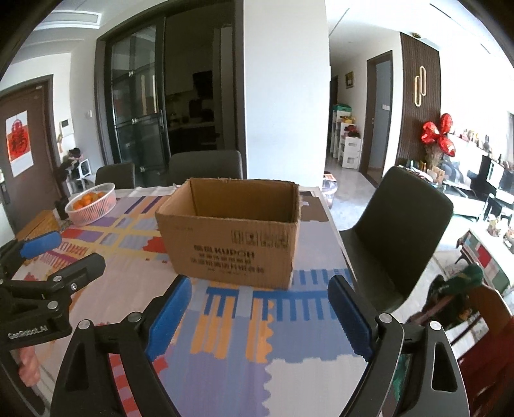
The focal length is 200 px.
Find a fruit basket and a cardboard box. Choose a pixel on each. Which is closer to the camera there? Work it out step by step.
Fruit basket: pixel (92, 204), depth ≈ 51.0 cm
Cardboard box: pixel (225, 230), depth ≈ 27.5 cm
Comparison: 27.5 < 51.0
Closer: cardboard box
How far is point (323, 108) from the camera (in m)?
1.163
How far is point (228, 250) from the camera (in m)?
0.297
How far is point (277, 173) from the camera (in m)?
1.468
